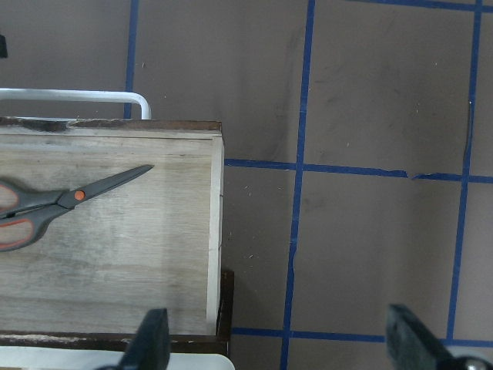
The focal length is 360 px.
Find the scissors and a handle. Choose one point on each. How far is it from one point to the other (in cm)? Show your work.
Scissors: pixel (38, 208), depth ≈ 37.1 cm
Handle: pixel (21, 230), depth ≈ 37.7 cm
Difference across the image ≈ 3.3 cm
Depth difference = 37.7 - 37.1 = 0.6 cm
Straight-line distance = sqrt(difference across the image^2 + depth difference^2) = sqrt(3.3^2 + 0.6^2) = 3.4 cm
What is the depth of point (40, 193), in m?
0.374
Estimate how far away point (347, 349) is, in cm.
51.2
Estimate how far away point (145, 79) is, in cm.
49.3
